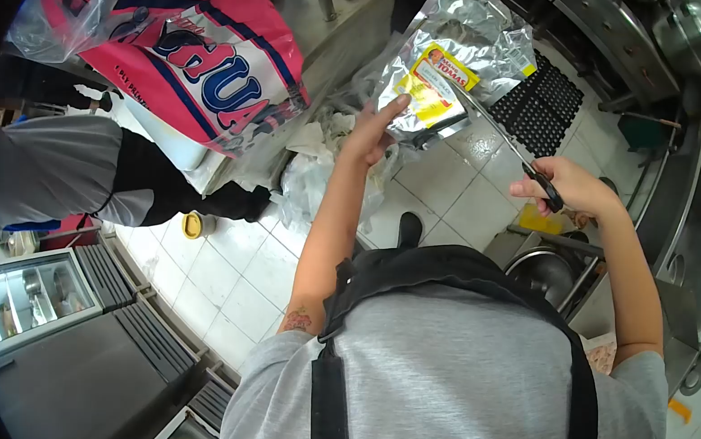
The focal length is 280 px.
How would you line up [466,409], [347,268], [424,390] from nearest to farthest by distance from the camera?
[466,409] → [424,390] → [347,268]

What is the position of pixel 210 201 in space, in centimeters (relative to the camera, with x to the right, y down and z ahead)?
(-53.3, -7.2, 95.8)

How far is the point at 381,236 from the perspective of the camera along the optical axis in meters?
1.289

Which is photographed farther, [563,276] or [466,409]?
[563,276]

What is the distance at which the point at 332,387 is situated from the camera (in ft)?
0.592

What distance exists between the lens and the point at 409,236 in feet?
4.194

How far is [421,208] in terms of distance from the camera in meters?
1.285

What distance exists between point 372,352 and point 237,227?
138.5cm

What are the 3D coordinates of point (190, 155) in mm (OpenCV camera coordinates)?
(-331, -131, 491)

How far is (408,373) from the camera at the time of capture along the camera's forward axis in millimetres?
173

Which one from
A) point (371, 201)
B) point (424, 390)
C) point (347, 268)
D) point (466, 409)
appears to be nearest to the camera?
point (466, 409)

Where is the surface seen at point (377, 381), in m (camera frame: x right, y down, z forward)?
(0.017, 0.117, 0.176)

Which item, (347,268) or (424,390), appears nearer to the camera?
(424,390)

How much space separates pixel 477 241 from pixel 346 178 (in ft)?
3.404

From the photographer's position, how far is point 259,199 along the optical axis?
1.324 metres

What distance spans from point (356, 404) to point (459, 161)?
1283mm

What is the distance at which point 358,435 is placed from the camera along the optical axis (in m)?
0.143

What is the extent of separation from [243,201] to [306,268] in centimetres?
96.2

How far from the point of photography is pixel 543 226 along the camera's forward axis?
3.581 ft

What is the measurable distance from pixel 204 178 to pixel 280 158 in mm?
355

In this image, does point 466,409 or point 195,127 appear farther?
point 195,127

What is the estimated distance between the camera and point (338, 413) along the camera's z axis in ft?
0.525

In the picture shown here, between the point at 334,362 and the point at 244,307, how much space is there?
1415 mm
